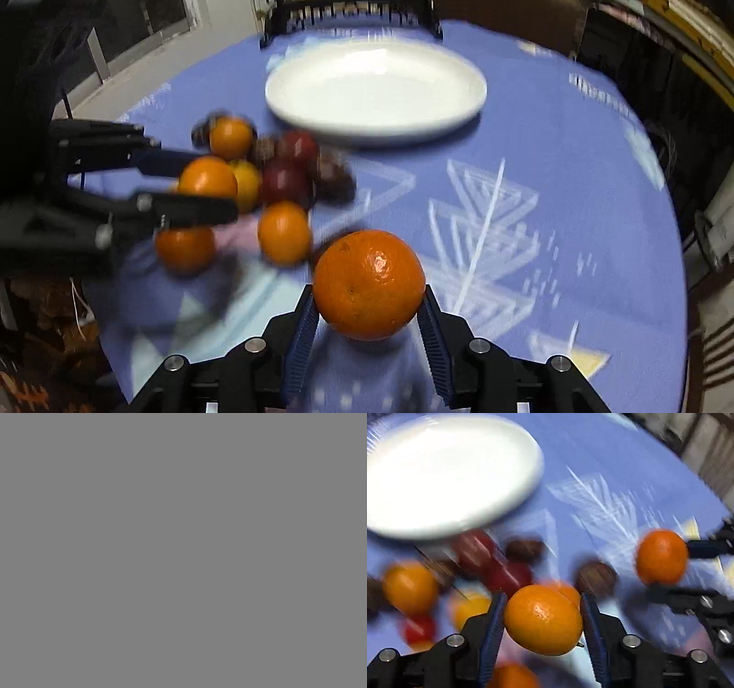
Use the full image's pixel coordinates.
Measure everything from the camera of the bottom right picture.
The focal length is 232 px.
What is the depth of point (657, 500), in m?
0.29
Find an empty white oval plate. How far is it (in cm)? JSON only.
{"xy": [444, 472], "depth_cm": 27.3}
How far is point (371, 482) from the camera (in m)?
0.24
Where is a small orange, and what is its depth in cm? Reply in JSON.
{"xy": [544, 621], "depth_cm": 9.2}
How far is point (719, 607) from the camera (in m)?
0.10
